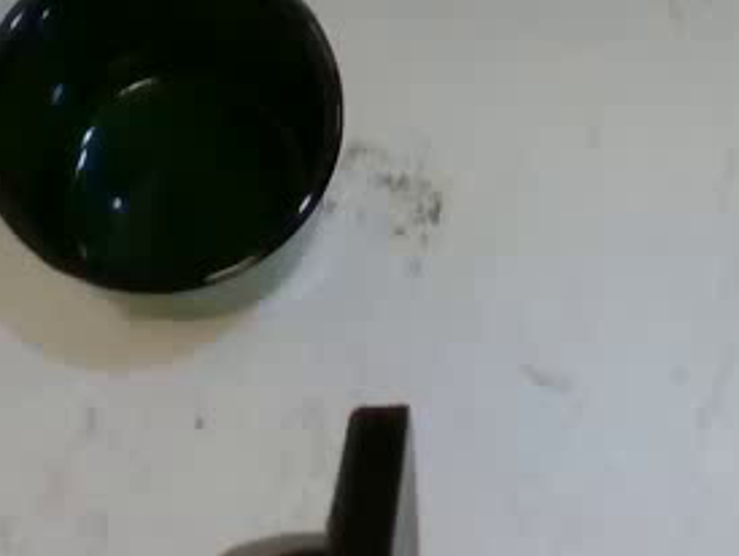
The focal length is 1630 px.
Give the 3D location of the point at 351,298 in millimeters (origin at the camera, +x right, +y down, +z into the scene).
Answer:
(-5, 6, 488)

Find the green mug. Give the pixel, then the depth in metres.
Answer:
(163, 117), 0.492 metres

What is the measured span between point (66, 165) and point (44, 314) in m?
0.044

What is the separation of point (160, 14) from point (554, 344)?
0.150 metres

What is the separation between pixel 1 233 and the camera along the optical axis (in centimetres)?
49.0

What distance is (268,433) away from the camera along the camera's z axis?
1.575 ft

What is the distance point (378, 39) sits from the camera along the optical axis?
50.2 cm

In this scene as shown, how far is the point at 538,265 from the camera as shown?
19.35 inches

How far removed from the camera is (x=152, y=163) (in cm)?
49.1

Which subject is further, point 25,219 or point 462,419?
point 462,419

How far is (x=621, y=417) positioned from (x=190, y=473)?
0.415 ft

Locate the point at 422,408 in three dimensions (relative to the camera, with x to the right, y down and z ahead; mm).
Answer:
(16, 38, 482)

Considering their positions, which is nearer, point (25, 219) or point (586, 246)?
point (25, 219)

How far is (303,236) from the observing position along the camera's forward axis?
0.490 m

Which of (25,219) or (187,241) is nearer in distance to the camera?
(25,219)

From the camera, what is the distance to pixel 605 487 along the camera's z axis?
1.571 feet

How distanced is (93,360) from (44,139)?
2.67 inches

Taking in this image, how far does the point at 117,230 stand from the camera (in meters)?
0.489
